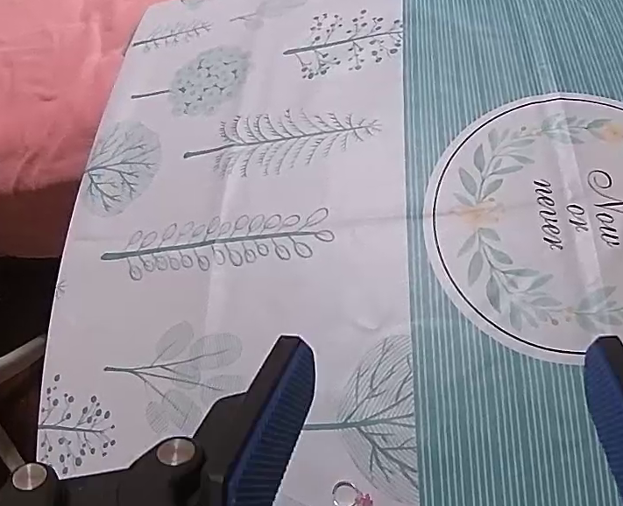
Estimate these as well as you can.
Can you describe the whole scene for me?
A printed cloth with a white section of plant and tree drawings and a teal striped section is spread out beneath a black and blue gripper. The striped part has a round white emblem with a leafy wreath and the words "Now or never". Pink fabric is visible in the upper left, and a small ring with a pink decoration lies near the bottom.
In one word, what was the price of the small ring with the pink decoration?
Unknown
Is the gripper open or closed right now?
The gripper is open, with a wide gap between its two fingers.
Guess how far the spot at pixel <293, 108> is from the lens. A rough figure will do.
0.42 m
